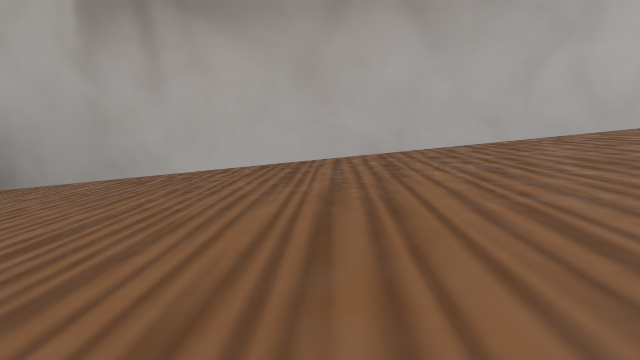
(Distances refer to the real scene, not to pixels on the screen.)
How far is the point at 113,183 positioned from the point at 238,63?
2.724 ft

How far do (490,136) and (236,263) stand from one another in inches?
59.77

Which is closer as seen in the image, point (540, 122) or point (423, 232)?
point (423, 232)

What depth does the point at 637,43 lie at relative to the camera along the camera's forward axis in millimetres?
1142

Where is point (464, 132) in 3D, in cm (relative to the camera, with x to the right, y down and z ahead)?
(82.0, -27.0, 127.7)

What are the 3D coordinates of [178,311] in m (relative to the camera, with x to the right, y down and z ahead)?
(-0.112, 0.104, 0.178)

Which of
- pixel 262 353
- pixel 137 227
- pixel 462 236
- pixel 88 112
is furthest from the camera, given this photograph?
pixel 88 112

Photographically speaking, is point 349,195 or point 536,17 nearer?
point 349,195

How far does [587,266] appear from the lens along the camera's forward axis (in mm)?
180

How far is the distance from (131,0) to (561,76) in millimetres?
2310

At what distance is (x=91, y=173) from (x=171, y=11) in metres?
1.104

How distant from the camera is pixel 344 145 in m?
1.321

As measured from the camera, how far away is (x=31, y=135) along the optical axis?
138.5 centimetres

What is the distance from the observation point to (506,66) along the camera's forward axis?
1190 millimetres

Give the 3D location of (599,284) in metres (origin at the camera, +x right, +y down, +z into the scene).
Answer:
(0.200, 0.075, 0.161)

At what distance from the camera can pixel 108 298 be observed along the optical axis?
0.664ft

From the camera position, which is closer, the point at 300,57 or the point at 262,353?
the point at 262,353

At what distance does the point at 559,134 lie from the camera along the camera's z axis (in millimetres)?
1258

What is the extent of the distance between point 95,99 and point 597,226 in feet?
6.576

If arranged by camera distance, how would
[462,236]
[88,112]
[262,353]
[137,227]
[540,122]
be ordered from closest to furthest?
[262,353], [462,236], [137,227], [540,122], [88,112]

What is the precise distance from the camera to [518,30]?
3.773ft

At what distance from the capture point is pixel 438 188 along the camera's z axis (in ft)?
1.336

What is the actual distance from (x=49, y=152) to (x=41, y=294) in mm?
1872
